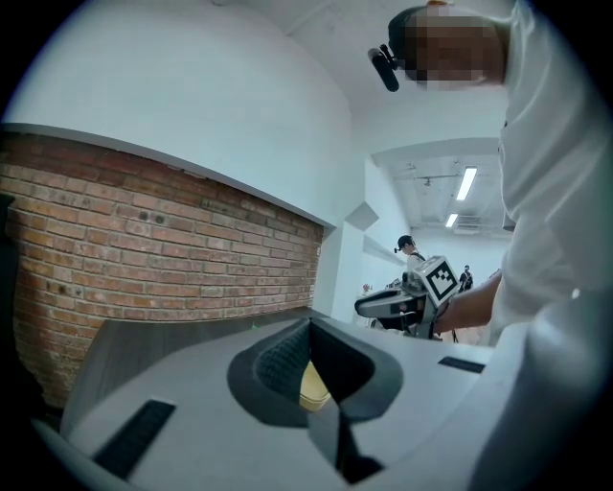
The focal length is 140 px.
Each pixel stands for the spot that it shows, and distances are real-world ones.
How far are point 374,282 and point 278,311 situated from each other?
6.653ft

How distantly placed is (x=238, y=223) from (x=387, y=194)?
2538mm

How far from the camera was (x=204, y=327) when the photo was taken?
52.8cm

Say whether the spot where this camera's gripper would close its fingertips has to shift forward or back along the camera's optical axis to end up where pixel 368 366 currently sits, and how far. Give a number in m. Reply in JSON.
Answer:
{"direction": "back", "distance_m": 0.057}

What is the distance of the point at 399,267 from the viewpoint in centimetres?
421.9

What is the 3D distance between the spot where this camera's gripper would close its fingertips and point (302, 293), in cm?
102.1

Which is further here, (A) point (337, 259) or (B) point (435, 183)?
(B) point (435, 183)

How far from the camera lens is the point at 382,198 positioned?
6.766 ft

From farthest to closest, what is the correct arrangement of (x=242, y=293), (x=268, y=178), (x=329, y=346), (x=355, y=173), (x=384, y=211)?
(x=384, y=211) → (x=355, y=173) → (x=242, y=293) → (x=268, y=178) → (x=329, y=346)

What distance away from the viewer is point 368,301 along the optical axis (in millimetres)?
270

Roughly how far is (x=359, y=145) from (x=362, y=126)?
280mm

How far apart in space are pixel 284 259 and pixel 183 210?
0.637 m

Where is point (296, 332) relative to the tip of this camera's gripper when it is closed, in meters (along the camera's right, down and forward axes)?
(-0.015, 0.006, -0.019)

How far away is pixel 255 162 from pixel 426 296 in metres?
0.773

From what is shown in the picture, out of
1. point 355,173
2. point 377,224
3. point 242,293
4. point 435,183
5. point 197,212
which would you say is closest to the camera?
point 197,212

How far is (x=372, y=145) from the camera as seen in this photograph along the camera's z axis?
43.99 inches

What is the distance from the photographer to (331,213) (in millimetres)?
1072

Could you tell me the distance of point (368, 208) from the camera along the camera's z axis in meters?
1.087

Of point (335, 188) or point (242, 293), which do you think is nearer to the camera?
point (242, 293)

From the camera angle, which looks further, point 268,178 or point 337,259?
point 337,259

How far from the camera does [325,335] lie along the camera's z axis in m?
0.087

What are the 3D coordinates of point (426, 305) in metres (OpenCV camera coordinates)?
(0.200, 0.098, 0.191)

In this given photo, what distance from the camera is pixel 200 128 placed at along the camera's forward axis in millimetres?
405

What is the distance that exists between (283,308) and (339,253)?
0.572 meters

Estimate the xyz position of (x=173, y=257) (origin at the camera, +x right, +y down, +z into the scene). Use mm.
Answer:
(-571, 45, 495)

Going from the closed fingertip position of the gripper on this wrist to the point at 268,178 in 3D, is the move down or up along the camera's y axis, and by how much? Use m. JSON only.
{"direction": "up", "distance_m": 0.393}

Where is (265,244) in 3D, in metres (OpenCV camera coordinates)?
(-0.240, -0.017, 0.838)
